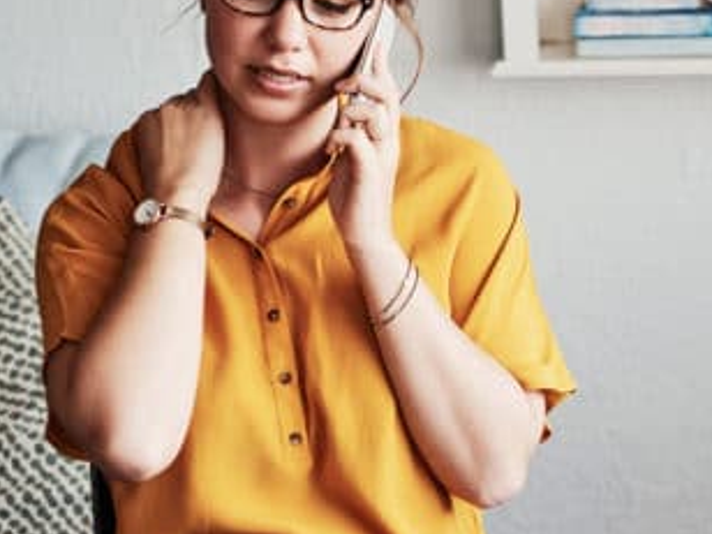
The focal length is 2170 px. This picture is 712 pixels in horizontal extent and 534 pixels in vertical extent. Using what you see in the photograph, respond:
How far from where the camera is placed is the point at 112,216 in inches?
74.4

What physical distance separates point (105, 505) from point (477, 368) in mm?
361

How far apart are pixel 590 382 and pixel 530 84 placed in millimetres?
413

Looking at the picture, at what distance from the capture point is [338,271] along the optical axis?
1.84 metres

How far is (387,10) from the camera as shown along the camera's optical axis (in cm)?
185

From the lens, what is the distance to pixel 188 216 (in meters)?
1.80

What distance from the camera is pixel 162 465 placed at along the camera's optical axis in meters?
1.78

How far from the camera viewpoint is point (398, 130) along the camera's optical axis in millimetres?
1878

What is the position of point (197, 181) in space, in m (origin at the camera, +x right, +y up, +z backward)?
(-0.13, 0.07, -1.82)

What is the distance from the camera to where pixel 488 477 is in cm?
178

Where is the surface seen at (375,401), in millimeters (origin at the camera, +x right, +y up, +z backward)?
(16, -111, -1803)

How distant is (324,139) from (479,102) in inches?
41.7

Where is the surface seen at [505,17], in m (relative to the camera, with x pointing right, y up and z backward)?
(0.19, 0.32, -2.78)

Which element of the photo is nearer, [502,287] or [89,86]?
[502,287]

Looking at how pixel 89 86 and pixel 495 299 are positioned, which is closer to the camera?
pixel 495 299

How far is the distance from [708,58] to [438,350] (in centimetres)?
109

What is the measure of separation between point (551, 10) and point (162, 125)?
1100mm

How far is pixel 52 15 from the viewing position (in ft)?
9.94

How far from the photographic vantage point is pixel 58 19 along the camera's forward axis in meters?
3.03

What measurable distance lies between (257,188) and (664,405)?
1177 mm
